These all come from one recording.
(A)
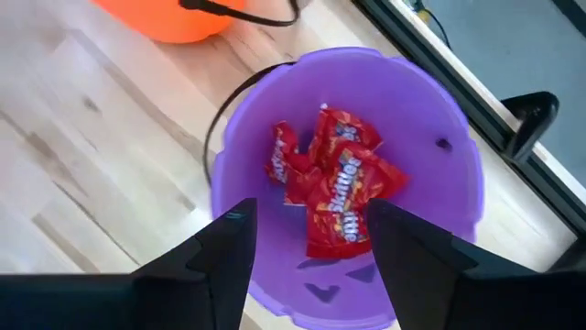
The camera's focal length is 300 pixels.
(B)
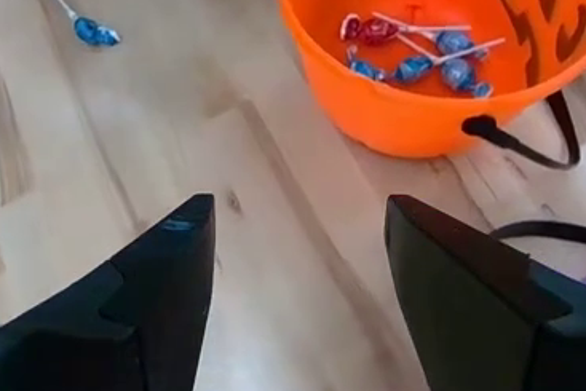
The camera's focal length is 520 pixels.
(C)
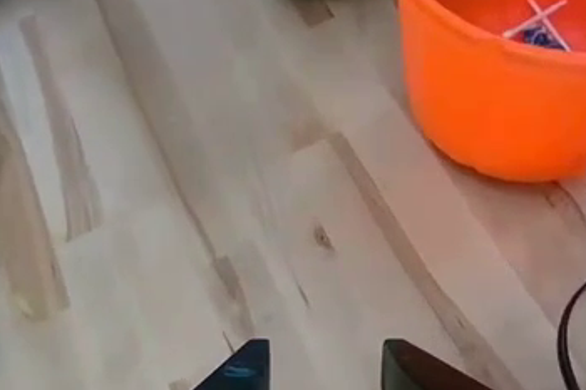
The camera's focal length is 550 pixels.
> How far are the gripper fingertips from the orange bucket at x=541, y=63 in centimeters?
18.0 centimeters
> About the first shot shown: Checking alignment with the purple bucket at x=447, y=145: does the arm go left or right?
Right
